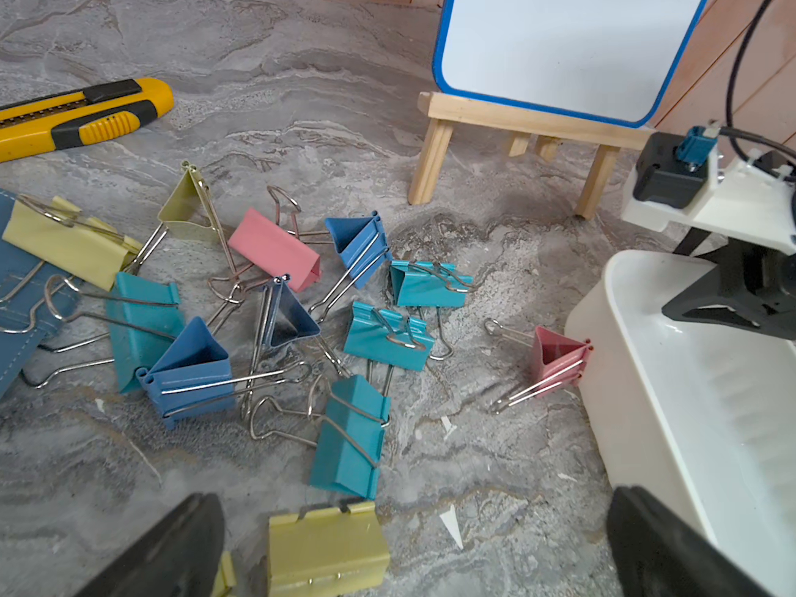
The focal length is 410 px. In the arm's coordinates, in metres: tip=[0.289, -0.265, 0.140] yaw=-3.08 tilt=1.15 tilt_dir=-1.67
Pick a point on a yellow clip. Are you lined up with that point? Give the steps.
Yellow clip: pixel (326, 557)
Going straight down, the gripper lands at: (335, 550)
Gap right in the picture: about -0.003 m
Gap up in the picture: about -0.002 m
Picture right, in the arm's axes = (cos(yaw), sin(yaw)) = (cos(-3.08), sin(-3.08)) = (-0.998, -0.062)
Picture up, in the arm's axes = (-sin(yaw), cos(yaw)) = (0.062, -0.998)
Move = gap right * picture right + gap up * picture up = -0.003 * (-0.998, -0.062) + (-0.002) * (0.062, -0.998) = (0.003, 0.002) m
Target = tip + move = (0.289, -0.265) + (0.003, 0.002) = (0.292, -0.263) m
Distance to move = sqrt(0.003^2 + 0.002^2) = 0.004 m
Lined up (within 0.02 m)? 0.004 < 0.02, so yes
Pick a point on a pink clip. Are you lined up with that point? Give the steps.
Pink clip: pixel (556, 355)
Going straight down, the gripper lands at: (335, 550)
Gap right in the picture: about 0.127 m
Gap up in the picture: about 0.100 m
Picture right, in the arm's axes = (cos(yaw), sin(yaw)) = (cos(-3.08), sin(-3.08)) = (-0.998, -0.062)
Picture up, in the arm's axes = (-sin(yaw), cos(yaw)) = (0.062, -0.998)
Move = gap right * picture right + gap up * picture up = 0.127 * (-0.998, -0.062) + 0.100 * (0.062, -0.998) = (-0.121, -0.108) m
Target = tip + move = (0.289, -0.265) + (-0.121, -0.108) = (0.168, -0.373) m
Distance to move = sqrt((-0.121)^2 + (-0.108)^2) = 0.162 m
Lined up (within 0.02 m)? 0.162 >= 0.02, so no
